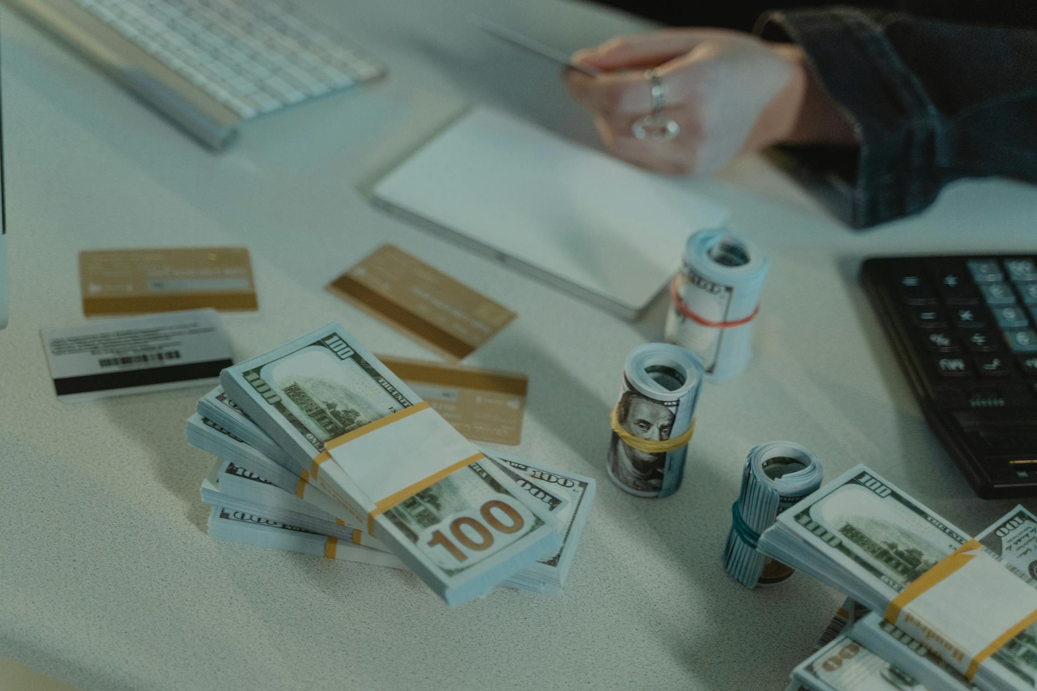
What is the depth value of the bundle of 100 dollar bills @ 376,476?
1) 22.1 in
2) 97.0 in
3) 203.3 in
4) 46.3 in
1
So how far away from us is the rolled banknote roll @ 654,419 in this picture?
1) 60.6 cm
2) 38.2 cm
1
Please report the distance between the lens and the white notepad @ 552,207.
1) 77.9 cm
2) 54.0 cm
1
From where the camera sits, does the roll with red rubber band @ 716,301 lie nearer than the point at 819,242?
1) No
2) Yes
2
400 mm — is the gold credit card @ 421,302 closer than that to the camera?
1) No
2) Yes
1
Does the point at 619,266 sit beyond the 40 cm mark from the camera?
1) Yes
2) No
1
